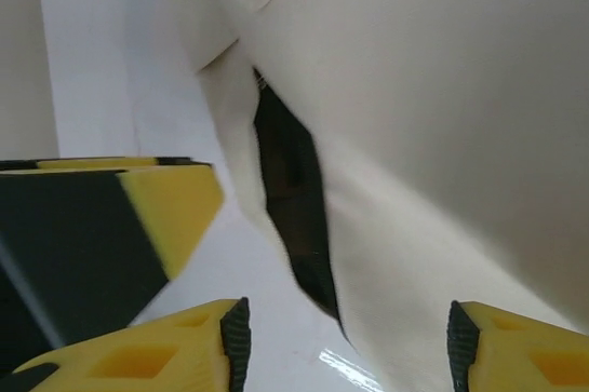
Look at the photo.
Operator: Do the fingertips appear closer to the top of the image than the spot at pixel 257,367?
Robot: yes
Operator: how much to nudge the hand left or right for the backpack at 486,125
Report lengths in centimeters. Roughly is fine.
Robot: 5 right
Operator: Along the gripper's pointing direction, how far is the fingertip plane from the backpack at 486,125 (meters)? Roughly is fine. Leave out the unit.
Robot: 0.08
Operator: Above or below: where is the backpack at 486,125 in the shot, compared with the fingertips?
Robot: above
